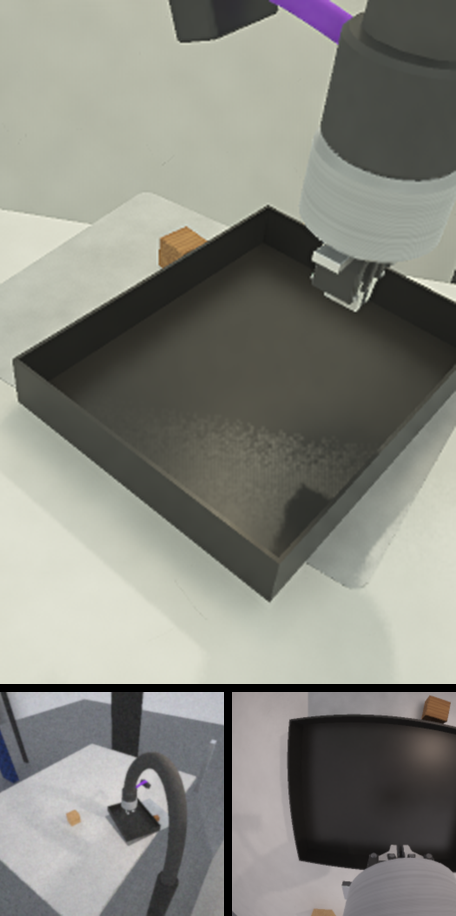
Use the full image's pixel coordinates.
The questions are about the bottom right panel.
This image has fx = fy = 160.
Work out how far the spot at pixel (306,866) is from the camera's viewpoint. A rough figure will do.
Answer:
About 29 cm
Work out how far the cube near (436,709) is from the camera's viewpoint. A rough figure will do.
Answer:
About 14 cm
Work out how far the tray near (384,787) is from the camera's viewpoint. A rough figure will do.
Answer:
About 21 cm
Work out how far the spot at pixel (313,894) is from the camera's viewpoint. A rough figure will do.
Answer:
About 32 cm
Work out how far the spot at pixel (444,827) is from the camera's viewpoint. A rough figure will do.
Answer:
About 20 cm
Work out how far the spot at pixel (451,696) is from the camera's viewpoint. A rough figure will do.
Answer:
About 15 cm
